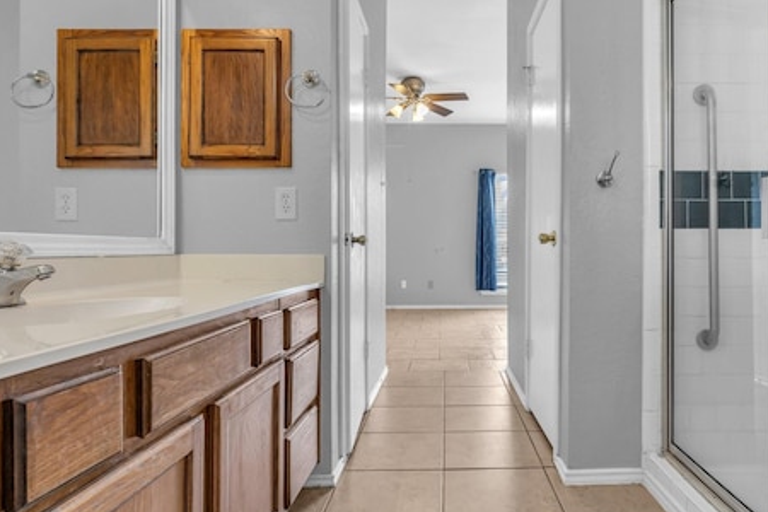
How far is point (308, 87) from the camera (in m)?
1.920
